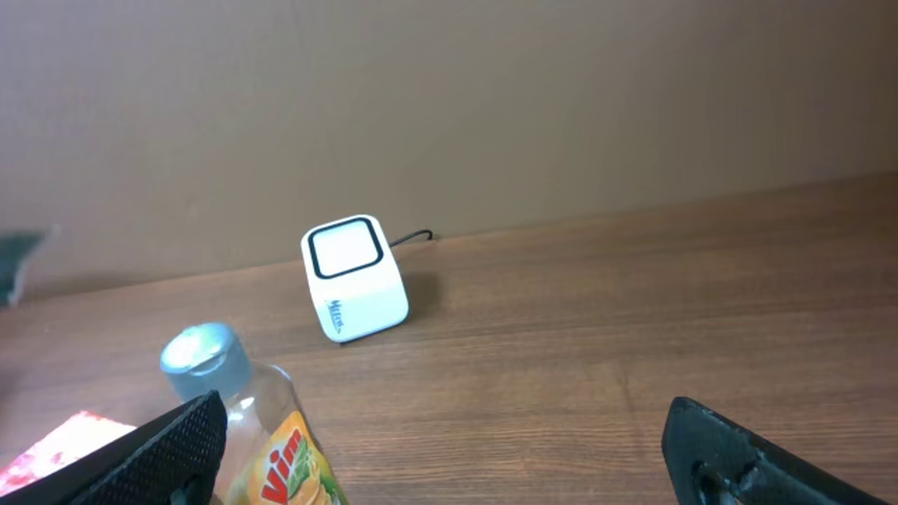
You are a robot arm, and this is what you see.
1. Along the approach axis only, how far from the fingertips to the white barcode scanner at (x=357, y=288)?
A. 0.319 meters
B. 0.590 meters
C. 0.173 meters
A.
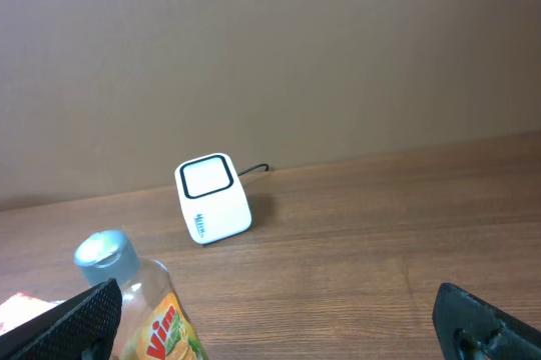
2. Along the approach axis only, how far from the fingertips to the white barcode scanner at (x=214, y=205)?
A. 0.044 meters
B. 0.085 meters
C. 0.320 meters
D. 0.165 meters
C.
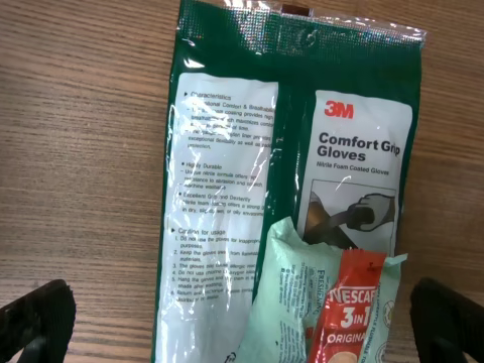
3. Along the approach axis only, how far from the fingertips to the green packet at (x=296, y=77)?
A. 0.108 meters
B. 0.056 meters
A.
